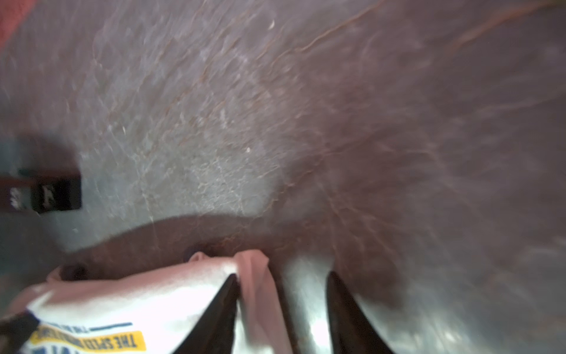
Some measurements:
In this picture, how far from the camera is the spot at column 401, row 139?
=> 8 cm
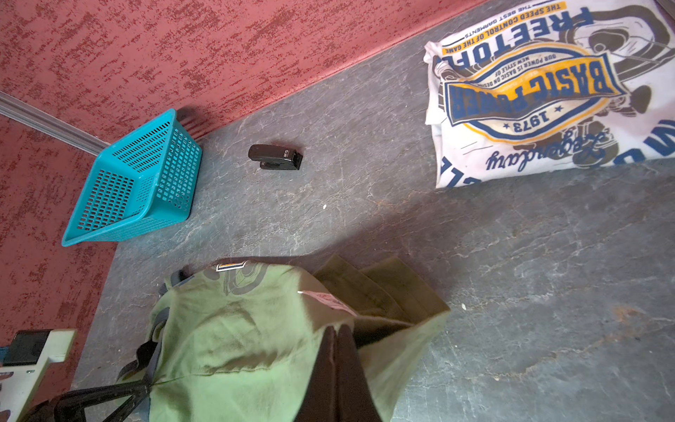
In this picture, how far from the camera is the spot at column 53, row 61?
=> 49 cm
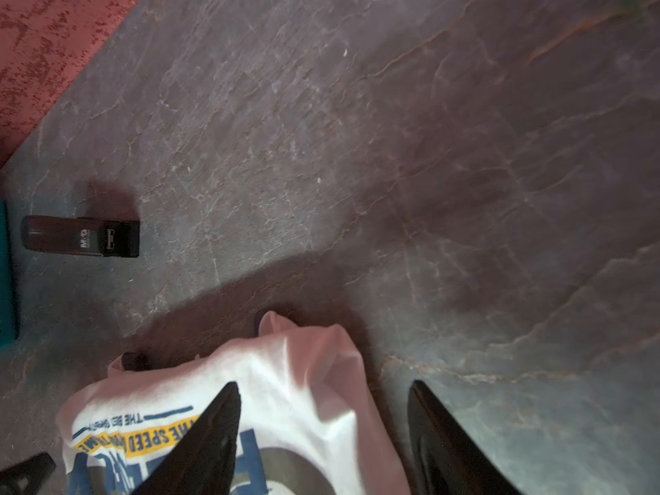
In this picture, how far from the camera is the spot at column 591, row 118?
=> 10 cm
